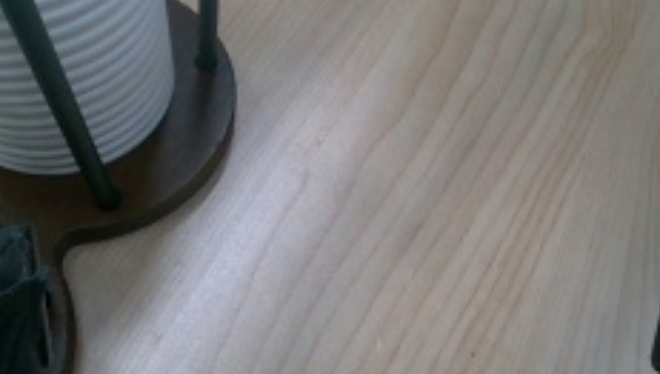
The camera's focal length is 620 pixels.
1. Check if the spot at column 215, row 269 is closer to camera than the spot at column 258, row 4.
yes
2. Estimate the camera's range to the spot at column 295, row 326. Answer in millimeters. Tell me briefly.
The camera is 190 mm from the spot at column 295, row 326.
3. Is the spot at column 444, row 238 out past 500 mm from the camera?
no
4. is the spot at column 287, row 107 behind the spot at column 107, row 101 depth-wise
yes
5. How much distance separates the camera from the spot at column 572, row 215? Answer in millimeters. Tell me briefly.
Somewhere near 225 mm.
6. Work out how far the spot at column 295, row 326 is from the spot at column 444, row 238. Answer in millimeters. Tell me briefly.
Just about 60 mm.
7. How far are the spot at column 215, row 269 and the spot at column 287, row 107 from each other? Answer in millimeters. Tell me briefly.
~70 mm
